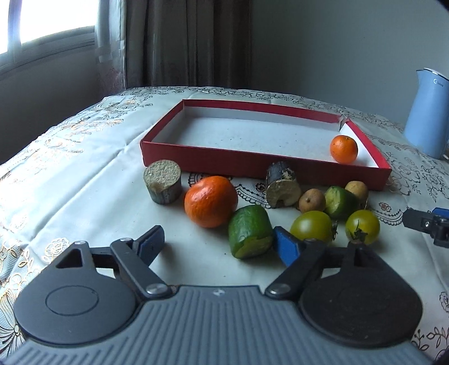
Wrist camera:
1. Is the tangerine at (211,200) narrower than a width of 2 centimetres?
No.
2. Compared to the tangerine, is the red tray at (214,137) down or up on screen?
up
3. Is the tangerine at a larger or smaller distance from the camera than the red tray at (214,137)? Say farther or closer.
closer
